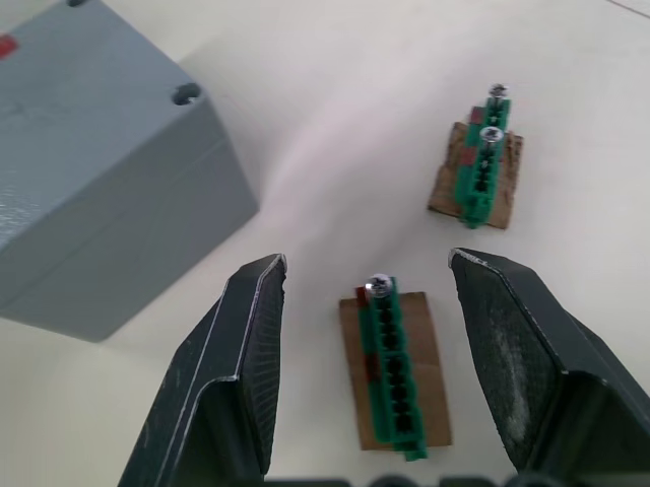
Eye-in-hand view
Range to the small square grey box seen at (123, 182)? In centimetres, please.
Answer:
9.4 cm
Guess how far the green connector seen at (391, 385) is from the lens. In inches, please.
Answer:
4.0 in
